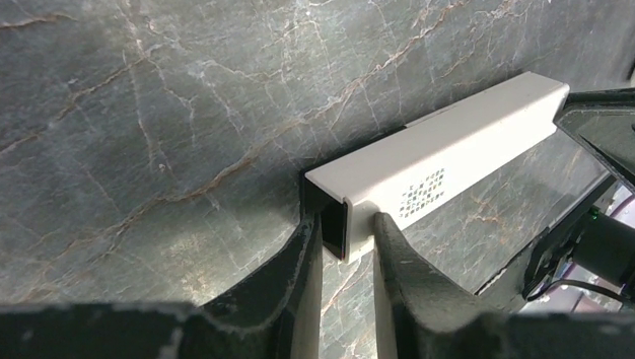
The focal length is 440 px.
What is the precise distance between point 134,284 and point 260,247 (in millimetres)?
41

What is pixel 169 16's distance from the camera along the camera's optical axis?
9.9 cm

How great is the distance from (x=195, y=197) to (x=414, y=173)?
0.233 ft

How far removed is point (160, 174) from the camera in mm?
116

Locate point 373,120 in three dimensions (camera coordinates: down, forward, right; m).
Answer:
(-0.022, 0.161, 0.021)

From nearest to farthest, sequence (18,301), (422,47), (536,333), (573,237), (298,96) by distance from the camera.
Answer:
(536,333) < (18,301) < (298,96) < (422,47) < (573,237)

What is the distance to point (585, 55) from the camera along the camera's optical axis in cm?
27.2

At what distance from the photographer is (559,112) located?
0.688 ft

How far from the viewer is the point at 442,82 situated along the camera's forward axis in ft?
0.588

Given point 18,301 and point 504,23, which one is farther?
point 504,23

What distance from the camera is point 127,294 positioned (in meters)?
0.127

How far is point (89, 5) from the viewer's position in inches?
3.49

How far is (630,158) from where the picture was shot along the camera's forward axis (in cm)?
21.5

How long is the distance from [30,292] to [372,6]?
12.0cm

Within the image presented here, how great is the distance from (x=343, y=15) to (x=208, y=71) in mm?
45

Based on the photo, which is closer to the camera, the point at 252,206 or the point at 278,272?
the point at 278,272

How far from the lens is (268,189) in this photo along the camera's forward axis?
143 millimetres

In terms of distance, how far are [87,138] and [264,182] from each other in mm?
53

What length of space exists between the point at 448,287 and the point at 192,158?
0.243 feet

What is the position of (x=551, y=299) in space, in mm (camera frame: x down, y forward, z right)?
(150, 526, 291)

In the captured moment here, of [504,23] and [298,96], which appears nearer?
[298,96]

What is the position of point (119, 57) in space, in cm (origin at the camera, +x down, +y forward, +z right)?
(-2.6, 9.7, -4.2)

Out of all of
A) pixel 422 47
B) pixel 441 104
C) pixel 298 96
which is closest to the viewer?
pixel 298 96
